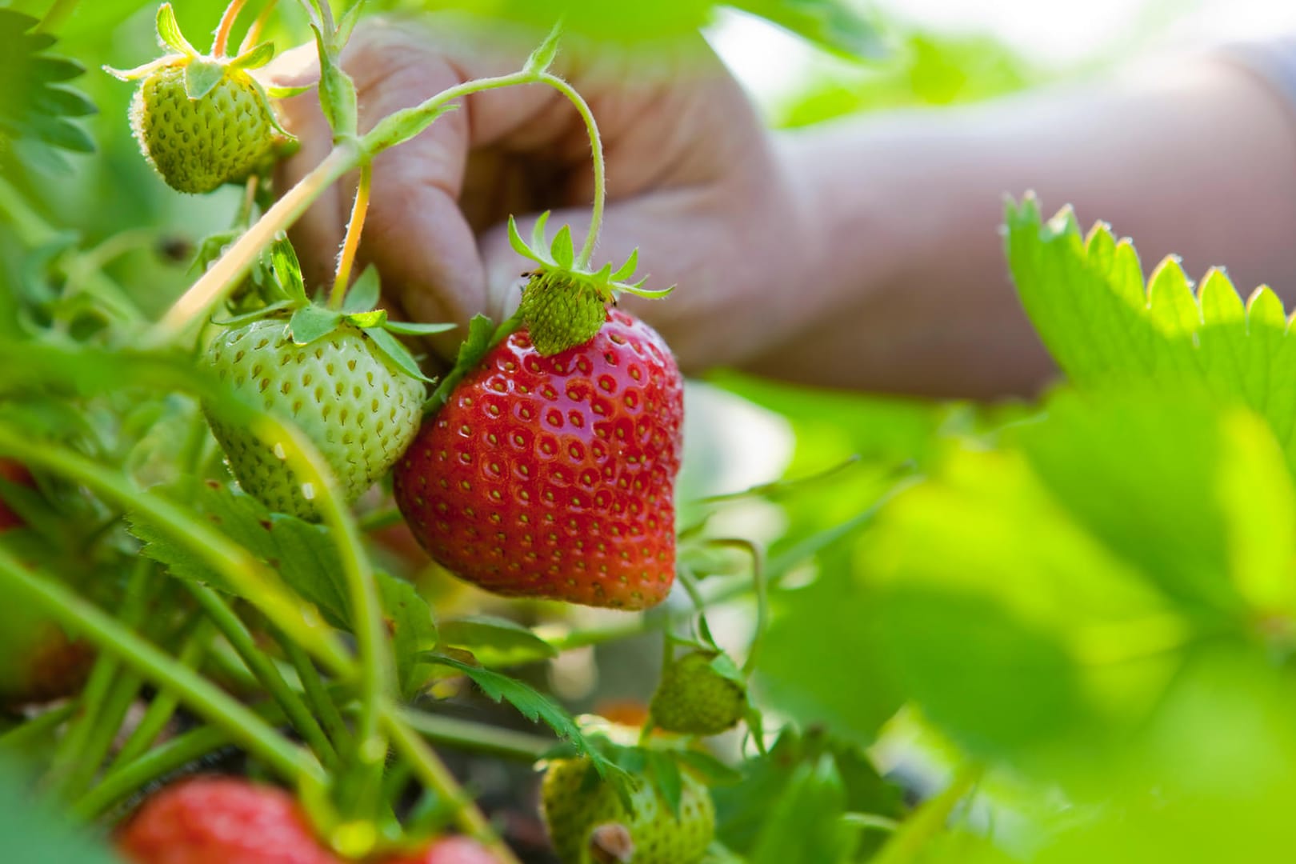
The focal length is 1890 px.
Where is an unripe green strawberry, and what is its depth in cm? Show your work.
Location: (317, 404)
Edge pixels: (213, 368), (412, 433)
Span in the image = sqrt((412 - 213)^2 + (433 - 368)^2) = 209 px
Actual span ≈ 2.9 cm
Depth = focal length * actual span / span in the image = 1890 * 2.9 / 209 = 26.2 cm
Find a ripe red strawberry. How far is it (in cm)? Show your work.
Location: (555, 469)
Edge pixels: (441, 562), (677, 374)
Span in the image = sqrt((677 - 441)^2 + (562 - 374)^2) = 302 px
Actual span ≈ 4.6 cm
Depth = focal length * actual span / span in the image = 1890 * 4.6 / 302 = 28.8 cm
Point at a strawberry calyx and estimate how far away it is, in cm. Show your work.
Location: (332, 320)
Edge pixels: (275, 284), (454, 328)
Span in the image = sqrt((454 - 275)^2 + (328 - 284)^2) = 184 px
Actual span ≈ 2.6 cm
Depth = focal length * actual span / span in the image = 1890 * 2.6 / 184 = 26.7 cm
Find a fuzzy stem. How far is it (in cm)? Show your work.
Location: (248, 249)
Edge pixels: (146, 347), (351, 146)
Span in the image = sqrt((351 - 146)^2 + (347 - 146)^2) = 287 px
Actual span ≈ 3.5 cm
Depth = focal length * actual span / span in the image = 1890 * 3.5 / 287 = 23.0 cm
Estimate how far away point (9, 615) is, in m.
0.197
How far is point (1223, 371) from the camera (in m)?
0.273
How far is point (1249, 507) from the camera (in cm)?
20.0
